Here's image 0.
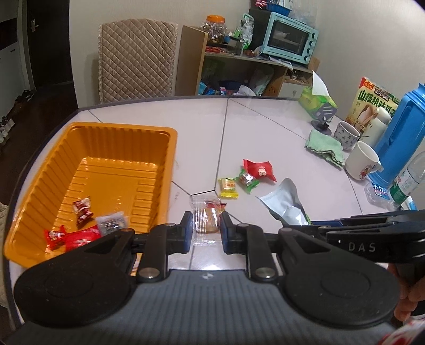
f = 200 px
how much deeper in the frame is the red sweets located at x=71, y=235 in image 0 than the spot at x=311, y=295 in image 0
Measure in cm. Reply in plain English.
By about 16.3 centimetres.
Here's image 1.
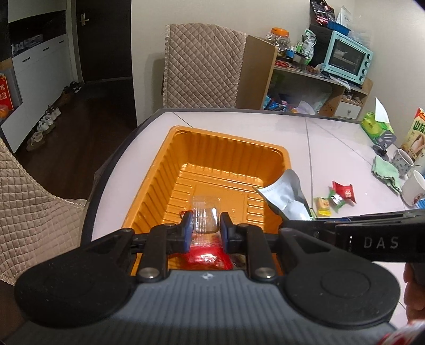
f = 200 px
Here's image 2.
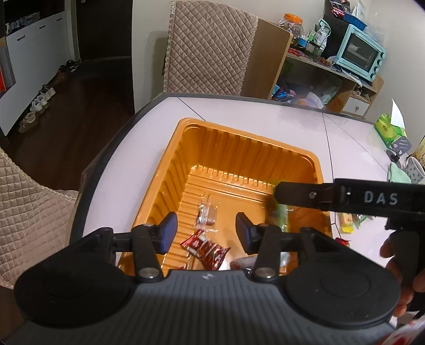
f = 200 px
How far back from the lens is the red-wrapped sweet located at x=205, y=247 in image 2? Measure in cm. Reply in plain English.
It's 21.5 centimetres away.
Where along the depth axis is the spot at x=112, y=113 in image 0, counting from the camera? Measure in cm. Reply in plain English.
About 47.0 centimetres from the camera.
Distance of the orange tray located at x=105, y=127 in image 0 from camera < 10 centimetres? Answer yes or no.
no
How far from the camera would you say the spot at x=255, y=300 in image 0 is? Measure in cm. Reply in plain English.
Its depth is about 4.7 centimetres.
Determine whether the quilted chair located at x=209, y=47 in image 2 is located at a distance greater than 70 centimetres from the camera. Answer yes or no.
yes
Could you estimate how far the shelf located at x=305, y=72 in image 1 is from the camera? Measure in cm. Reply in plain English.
Its depth is about 94.2 centimetres.
